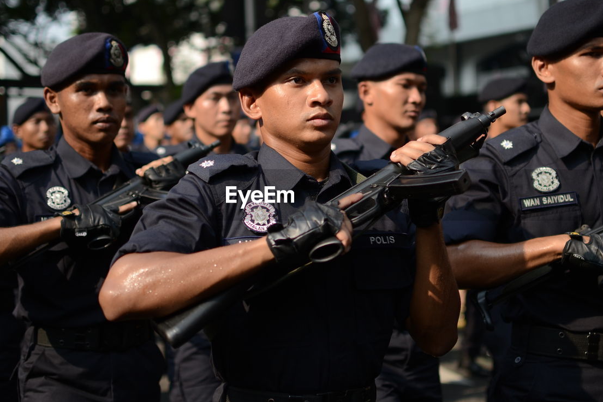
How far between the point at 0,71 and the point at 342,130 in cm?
1935

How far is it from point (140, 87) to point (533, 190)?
40.6 ft

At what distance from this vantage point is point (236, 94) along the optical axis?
6.60 metres

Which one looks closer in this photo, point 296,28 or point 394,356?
point 296,28

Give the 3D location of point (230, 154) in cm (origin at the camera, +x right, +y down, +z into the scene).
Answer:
(-24, -15, 266)

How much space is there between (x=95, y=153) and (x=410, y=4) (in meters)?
10.4

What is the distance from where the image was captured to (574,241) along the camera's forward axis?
3133 mm

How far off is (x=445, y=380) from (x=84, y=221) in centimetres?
471

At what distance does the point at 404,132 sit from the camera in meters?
5.58

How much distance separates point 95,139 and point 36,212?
19.3 inches

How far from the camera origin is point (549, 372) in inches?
130

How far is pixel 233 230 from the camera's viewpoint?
2.53 metres

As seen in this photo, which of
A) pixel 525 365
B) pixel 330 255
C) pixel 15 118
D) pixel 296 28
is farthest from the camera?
pixel 15 118

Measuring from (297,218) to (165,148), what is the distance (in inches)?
191

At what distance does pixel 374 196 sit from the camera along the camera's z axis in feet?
8.12

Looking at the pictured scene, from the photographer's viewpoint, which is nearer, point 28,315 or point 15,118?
point 28,315

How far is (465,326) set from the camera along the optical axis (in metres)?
7.82

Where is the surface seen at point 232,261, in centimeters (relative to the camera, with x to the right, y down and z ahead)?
(-20, 17, 224)

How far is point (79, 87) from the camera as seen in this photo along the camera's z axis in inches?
161

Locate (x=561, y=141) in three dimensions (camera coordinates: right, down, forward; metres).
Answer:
(1.17, -0.27, 3.53)

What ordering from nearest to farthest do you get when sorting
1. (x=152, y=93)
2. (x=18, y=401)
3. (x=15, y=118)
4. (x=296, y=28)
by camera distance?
1. (x=296, y=28)
2. (x=18, y=401)
3. (x=15, y=118)
4. (x=152, y=93)

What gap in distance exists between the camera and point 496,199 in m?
3.41
